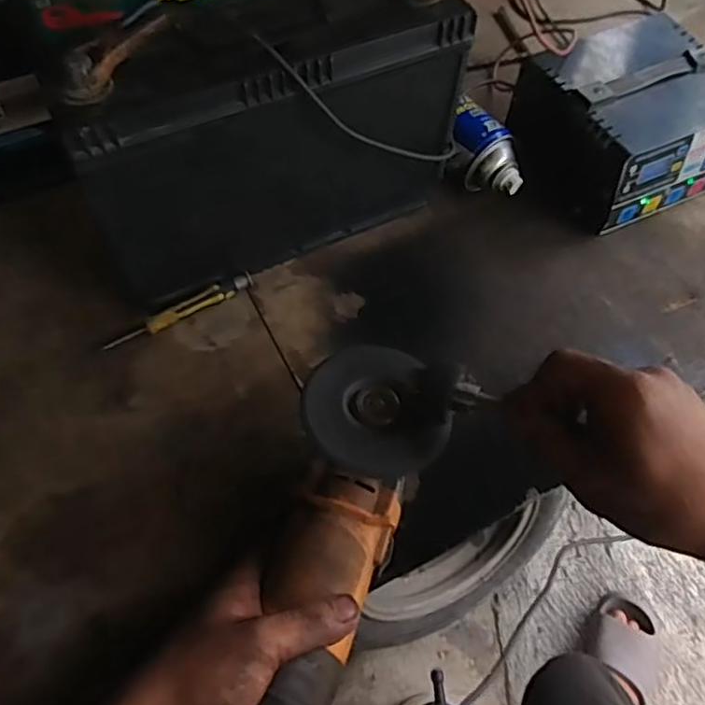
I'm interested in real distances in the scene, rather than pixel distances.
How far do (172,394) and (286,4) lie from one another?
30.9cm

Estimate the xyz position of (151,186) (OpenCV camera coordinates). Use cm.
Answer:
(-14.5, -12.0, 44.4)

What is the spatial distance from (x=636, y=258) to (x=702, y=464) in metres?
0.332

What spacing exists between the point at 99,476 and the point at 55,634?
0.108 metres

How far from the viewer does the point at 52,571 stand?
44.3cm

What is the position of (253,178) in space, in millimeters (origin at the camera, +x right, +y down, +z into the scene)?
(-79, -138, 491)

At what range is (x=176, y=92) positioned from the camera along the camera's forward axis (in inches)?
15.80

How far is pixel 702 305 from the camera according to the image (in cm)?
57.8

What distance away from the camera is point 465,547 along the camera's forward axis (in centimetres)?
128.4

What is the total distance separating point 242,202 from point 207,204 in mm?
29

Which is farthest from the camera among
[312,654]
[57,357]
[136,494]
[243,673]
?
[57,357]

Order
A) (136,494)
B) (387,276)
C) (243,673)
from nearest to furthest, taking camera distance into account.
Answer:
(243,673), (136,494), (387,276)

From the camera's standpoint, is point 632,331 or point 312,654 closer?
point 312,654

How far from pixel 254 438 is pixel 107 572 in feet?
0.445

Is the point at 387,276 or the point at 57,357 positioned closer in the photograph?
the point at 57,357

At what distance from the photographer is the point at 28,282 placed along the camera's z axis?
55.3 cm

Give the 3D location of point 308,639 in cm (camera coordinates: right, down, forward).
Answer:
(-2.4, 14.8, 34.1)

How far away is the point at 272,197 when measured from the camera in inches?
20.30

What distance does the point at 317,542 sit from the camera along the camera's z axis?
39.0 cm

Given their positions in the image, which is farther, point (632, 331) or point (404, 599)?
point (404, 599)

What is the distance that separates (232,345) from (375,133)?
208mm

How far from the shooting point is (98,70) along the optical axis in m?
0.378

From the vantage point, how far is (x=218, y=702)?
30.9cm
